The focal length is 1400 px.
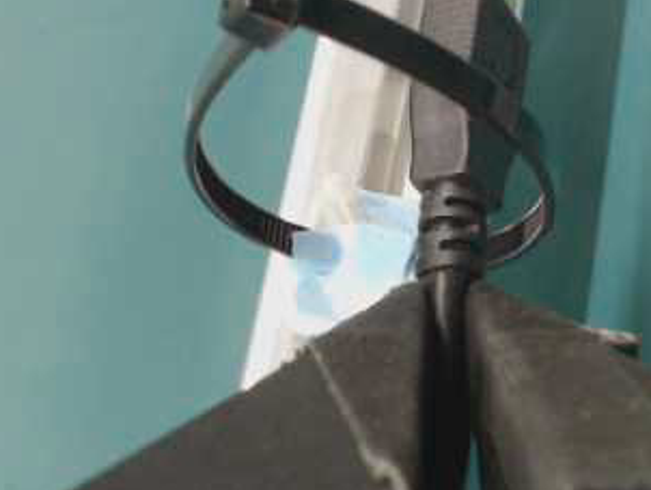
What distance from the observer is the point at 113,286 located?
218 millimetres

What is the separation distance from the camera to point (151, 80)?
231 mm

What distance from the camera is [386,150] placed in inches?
7.71

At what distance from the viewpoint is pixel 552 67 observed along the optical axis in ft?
0.778

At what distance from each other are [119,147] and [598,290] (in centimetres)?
8.0

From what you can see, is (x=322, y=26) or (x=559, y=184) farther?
(x=559, y=184)

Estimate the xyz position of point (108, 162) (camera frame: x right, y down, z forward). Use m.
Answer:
(-0.034, -0.013, 0.225)

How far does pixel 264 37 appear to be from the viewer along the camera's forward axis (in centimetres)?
12.9

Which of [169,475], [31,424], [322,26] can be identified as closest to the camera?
[169,475]

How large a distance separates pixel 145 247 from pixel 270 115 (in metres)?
0.031

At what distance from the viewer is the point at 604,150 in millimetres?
232

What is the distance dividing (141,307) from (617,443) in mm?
135

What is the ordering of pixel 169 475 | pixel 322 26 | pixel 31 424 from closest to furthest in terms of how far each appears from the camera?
pixel 169 475 → pixel 322 26 → pixel 31 424

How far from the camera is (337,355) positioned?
0.117 m

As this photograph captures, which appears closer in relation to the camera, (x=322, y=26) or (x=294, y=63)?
(x=322, y=26)

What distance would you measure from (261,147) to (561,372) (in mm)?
125

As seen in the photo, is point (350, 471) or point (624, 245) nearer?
point (350, 471)

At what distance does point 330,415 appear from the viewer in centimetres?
9.9

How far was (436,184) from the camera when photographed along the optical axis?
0.160m

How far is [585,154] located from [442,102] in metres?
0.074

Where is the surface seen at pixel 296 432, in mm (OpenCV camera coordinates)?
(-2, 13, 94)

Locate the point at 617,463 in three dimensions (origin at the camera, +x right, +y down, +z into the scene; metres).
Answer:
(0.018, 0.014, 0.086)

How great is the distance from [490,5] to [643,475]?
93 millimetres
